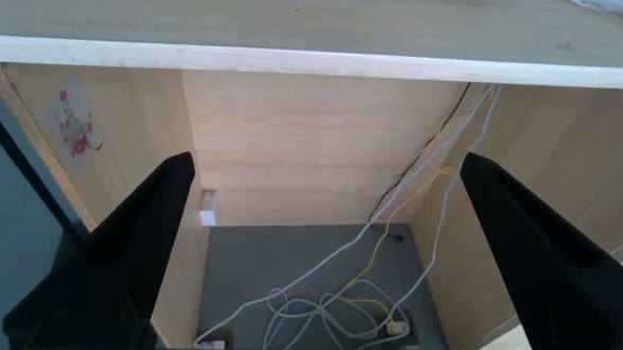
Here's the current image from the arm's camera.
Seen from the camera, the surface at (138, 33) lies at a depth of 221mm.
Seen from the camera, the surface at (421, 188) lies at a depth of 1163mm.
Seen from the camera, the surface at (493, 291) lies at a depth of 879mm.
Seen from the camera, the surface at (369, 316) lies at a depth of 1085mm.
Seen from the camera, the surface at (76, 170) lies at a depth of 340mm.
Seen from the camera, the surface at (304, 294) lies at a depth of 1104mm.
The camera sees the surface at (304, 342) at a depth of 1024mm.
